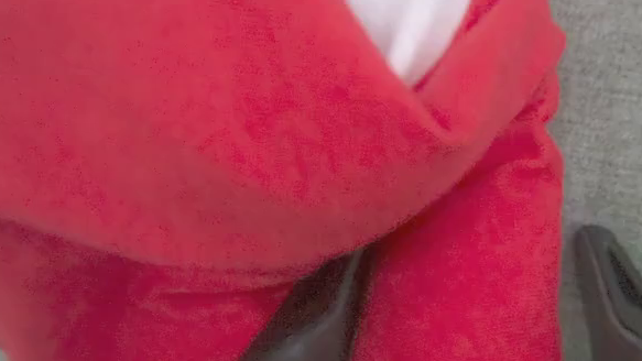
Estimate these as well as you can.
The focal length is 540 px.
Is point 343,272 more distant from the camera than 200 mm? Write 1 for yes and 0 for no. 0
Guess how far point 619,253 is from the lens. Answer in mm. Tell me briefly. I'd say 81 mm.
Which of these two is further from the camera: point 618,75, point 638,343? Tell me briefly. The more distant is point 618,75.
Is it more than 40 mm from the camera to point 312,299? Write 1 for yes and 0 for no. 1
Say the depth of point 575,212. Answer in mm. Tell me briefly. Close to 89 mm.
how far away is point 343,272 from point 618,75
Answer in mm. Tell me briefly. About 59 mm.
What's the length of the vector from point 619,253 to point 312,299 in mm? Tell me briefly. 51 mm or so.
